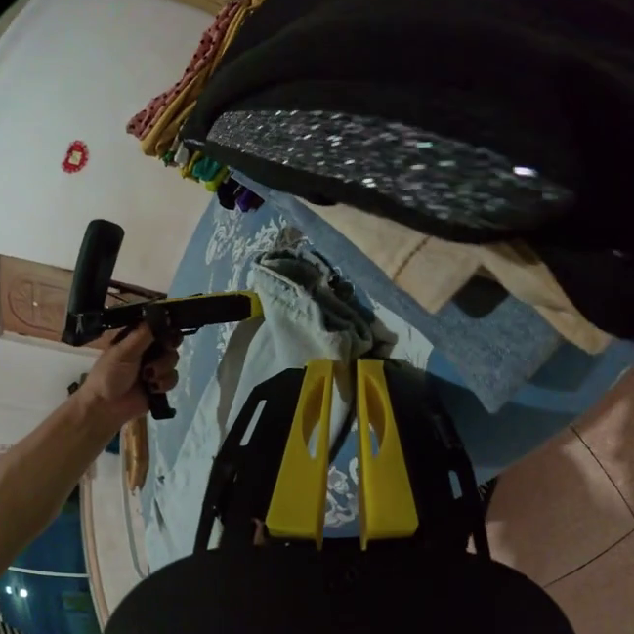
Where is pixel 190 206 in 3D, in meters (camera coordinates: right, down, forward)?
(-1.370, -1.234, 2.792)

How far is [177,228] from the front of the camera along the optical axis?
2.902 metres

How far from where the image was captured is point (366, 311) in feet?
0.899

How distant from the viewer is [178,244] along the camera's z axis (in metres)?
3.061

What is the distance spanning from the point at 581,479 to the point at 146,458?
75.48 inches

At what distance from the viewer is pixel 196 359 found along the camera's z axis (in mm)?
734

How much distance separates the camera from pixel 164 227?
9.284 feet

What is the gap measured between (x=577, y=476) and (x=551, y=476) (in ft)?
0.284

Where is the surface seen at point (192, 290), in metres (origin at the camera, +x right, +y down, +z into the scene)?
(-0.434, -0.103, 0.930)

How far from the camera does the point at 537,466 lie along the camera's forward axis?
0.573 m

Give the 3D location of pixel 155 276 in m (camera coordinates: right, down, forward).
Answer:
(-2.028, -0.568, 3.212)

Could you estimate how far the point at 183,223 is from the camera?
2.891 metres

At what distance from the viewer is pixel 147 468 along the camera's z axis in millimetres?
1249

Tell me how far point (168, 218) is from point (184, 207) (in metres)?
0.210

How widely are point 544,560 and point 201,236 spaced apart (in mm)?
1658

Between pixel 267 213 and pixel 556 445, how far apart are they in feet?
3.278

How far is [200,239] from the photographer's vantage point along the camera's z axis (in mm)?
1045
